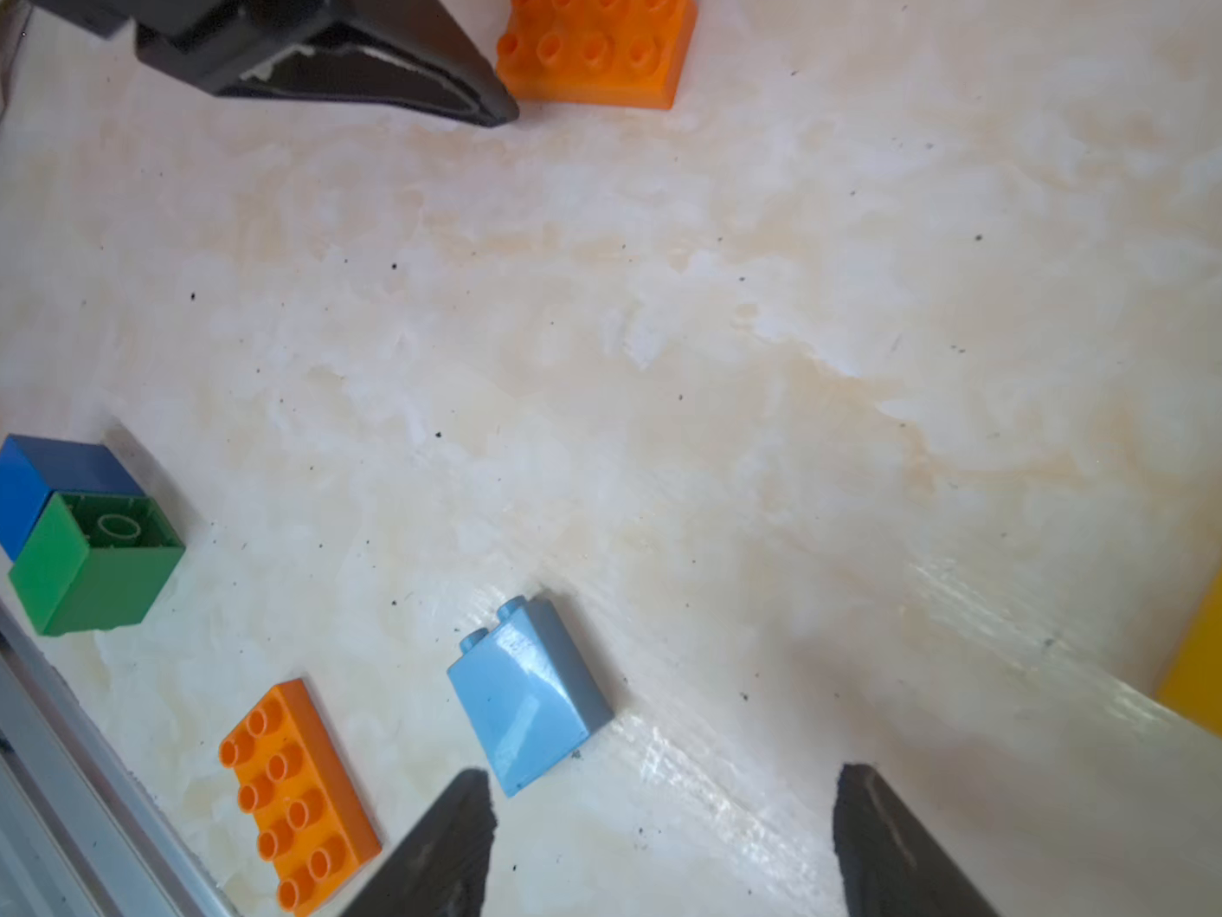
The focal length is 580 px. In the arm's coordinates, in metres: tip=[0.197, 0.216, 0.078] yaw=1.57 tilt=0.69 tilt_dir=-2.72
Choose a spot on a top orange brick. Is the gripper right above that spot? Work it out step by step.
Top orange brick: at (593, 45)
Going straight down, the gripper lands at: (741, 710)
Gap right in the image ≈ -0.041 m
Gap up in the image ≈ 0.188 m
Image right, in the arm's axes = (cos(yaw), sin(yaw)) = (cos(1.57), sin(1.57)) = (0.001, 1.000)
Image up, in the arm's axes = (-sin(yaw), cos(yaw)) = (-1.000, 0.001)
Move = gap right · image right + gap up · image up = -0.041 · (0.001, 1.000) + 0.188 · (-1.000, 0.001) = (-0.188, -0.041) m
Target = tip + move = (0.197, 0.216) + (-0.188, -0.041) = (0.009, 0.175) m
Distance to move = √((-0.188)² + (-0.041)²) = 0.192 m
Lined up (within 0.02 m)? 0.192 ≥ 0.02, so no
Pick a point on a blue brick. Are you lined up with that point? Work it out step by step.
Blue brick: at (529, 694)
Going straight down, the gripper lands at: (741, 710)
Gap right in the image ≈ -0.057 m
Gap up in the image ≈ 0.003 m
Image right, in the arm's axes = (cos(yaw), sin(yaw)) = (cos(1.57), sin(1.57)) = (0.001, 1.000)
Image up, in the arm's axes = (-sin(yaw), cos(yaw)) = (-1.000, 0.001)
Move = gap right · image right + gap up · image up = -0.057 · (0.001, 1.000) + 0.003 · (-1.000, 0.001) = (-0.003, -0.057) m
Target = tip + move = (0.197, 0.216) + (-0.003, -0.057) = (0.194, 0.159) m
Distance to move = √((-0.003)² + (-0.057)²) = 0.057 m
Lined up (within 0.02 m)? 0.057 ≥ 0.02, so no
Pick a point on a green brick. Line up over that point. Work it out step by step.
Green brick: at (91, 583)
Going straight down, the gripper lands at: (741, 710)
Gap right in the image ≈ -0.238 m
Gap up in the image ≈ 0.029 m
Image right, in the arm's axes = (cos(yaw), sin(yaw)) = (cos(1.57), sin(1.57)) = (0.001, 1.000)
Image up, in the arm's axes = (-sin(yaw), cos(yaw)) = (-1.000, 0.001)
Move = gap right · image right + gap up · image up = -0.238 · (0.001, 1.000) + 0.029 · (-1.000, 0.001) = (-0.029, -0.238) m
Target = tip + move = (0.197, 0.216) + (-0.029, -0.238) = (0.168, -0.022) m
Distance to move = √((-0.029)² + (-0.238)²) = 0.240 m
Lined up already (within 0.02 m)? 0.240 ≥ 0.02, so no
